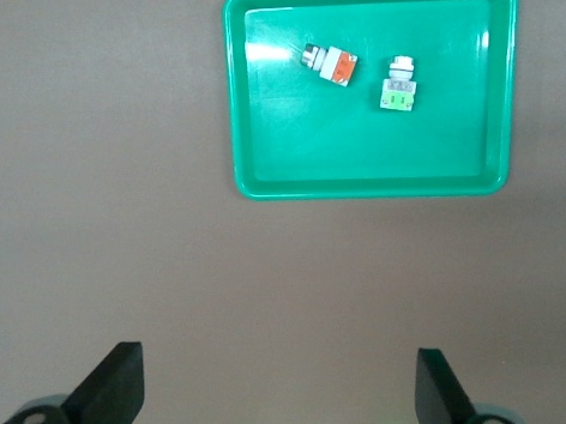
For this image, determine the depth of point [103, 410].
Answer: The depth is 12.7 cm.
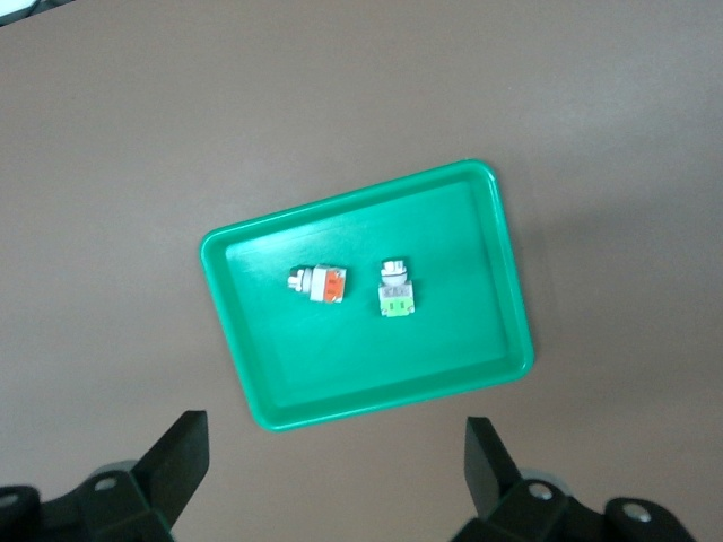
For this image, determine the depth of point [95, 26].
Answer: The depth is 47.7 cm.
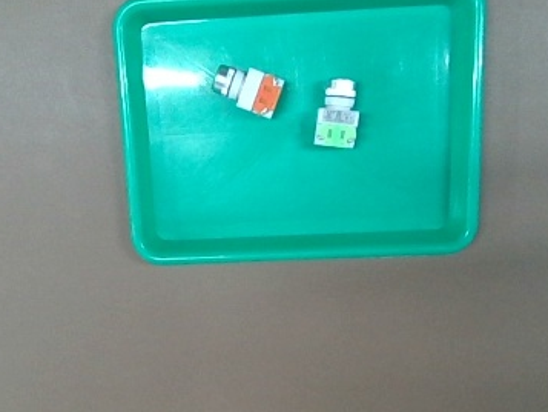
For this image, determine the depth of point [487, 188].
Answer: The depth is 60.7 cm.
